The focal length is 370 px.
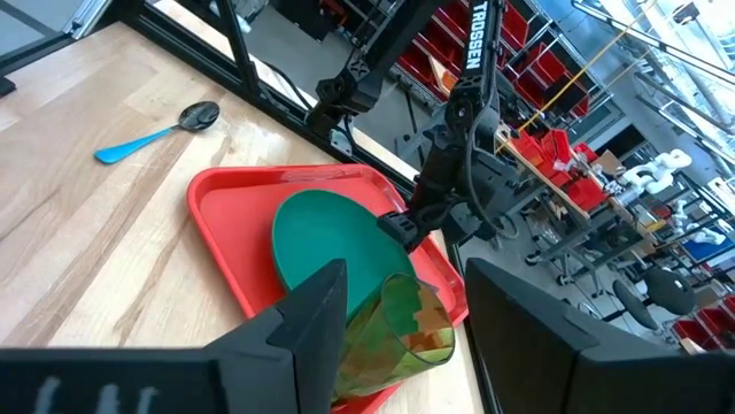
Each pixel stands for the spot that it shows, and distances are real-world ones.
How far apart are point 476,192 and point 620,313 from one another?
3.624 m

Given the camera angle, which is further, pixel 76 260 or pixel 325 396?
pixel 76 260

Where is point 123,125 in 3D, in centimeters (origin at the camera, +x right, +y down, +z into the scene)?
(-30.0, -10.1, 44.8)

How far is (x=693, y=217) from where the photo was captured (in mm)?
3957

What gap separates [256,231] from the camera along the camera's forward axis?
1.568ft

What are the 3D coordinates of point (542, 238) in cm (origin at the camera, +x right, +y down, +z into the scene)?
(197.0, 33.7, 419.5)

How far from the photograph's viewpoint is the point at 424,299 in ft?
1.161

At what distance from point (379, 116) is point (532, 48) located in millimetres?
2254

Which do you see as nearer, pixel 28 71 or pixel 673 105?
pixel 28 71

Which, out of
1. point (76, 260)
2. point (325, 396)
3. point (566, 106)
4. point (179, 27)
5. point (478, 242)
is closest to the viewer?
point (325, 396)

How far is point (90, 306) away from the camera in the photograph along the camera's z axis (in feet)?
1.010

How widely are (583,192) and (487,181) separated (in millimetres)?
2937

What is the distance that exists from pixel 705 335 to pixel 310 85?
4509mm

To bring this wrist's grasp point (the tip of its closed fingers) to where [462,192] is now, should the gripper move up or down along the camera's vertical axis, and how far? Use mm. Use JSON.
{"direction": "up", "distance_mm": 41}

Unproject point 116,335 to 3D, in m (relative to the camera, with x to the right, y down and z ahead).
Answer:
(-0.211, 0.106, 0.307)

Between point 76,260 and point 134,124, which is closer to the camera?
point 76,260

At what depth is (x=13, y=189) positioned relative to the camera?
32.6 centimetres

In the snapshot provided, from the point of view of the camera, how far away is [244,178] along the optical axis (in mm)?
508

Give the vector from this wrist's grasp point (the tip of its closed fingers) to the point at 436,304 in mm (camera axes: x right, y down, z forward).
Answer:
(54, 73, 246)

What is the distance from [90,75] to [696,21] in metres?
5.610

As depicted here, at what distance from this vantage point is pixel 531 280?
3.376m

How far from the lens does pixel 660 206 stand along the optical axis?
3.418 metres

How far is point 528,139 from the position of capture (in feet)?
9.045

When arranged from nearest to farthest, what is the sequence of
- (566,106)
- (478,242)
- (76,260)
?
1. (76,260)
2. (478,242)
3. (566,106)

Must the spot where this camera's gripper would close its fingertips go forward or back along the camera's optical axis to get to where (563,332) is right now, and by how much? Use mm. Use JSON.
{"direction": "back", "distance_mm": 47}

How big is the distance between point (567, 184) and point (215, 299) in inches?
122.62

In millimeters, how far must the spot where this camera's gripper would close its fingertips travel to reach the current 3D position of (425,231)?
456
